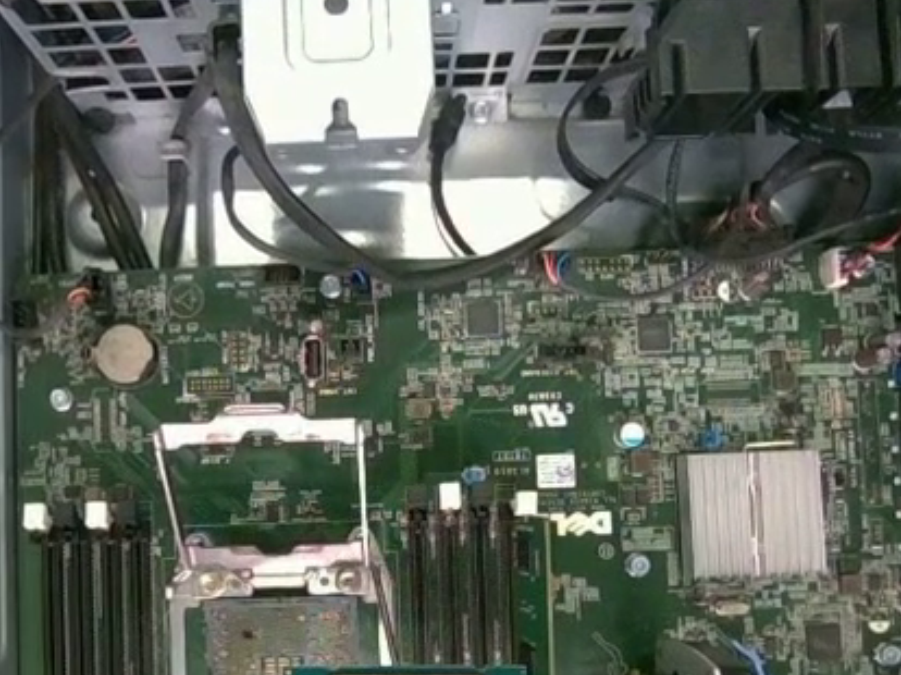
Quick check: width of the silver heatsink?
Answer: 4.7 cm
dist the cpu cover at (305, 430) to the silver heatsink at (751, 512)?
Answer: 15.0 cm
